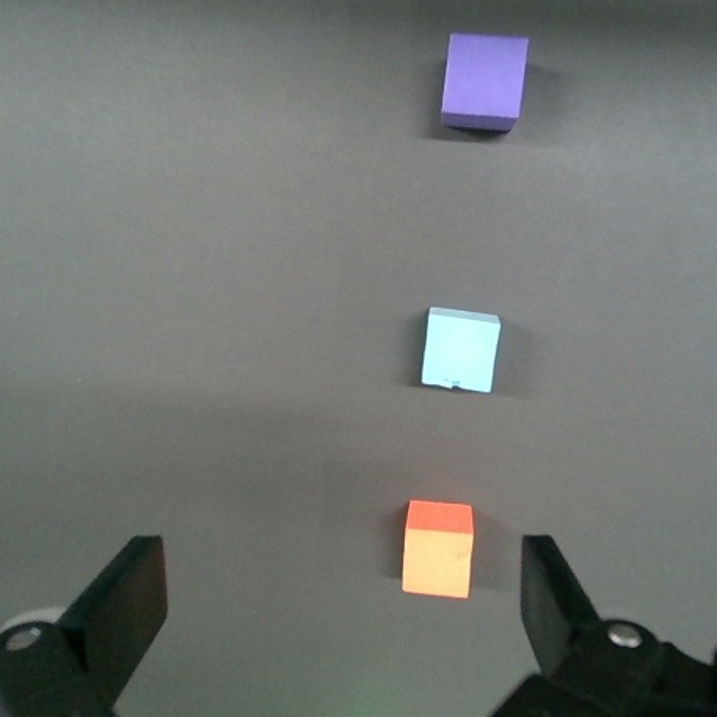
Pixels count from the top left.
Q: Please check if the orange block at pixel (438, 527)'s width goes beyond 2.4 cm. Answer yes or no.
A: Yes
Q: How wide must the gripper open to fit around the blue block at pixel (458, 355)?
A: 5.8 cm
Q: How far do you reckon the purple block at pixel (484, 80) is from the blue block at pixel (458, 355)?
A: 22.2 cm
Q: Which is farther out, the purple block at pixel (484, 80) or the orange block at pixel (438, 527)?
A: The orange block
